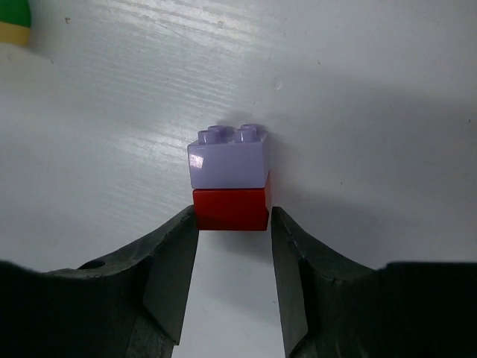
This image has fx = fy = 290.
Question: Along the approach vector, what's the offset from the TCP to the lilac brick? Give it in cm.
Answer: 0.6 cm

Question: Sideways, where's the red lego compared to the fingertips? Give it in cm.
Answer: 0.5 cm left

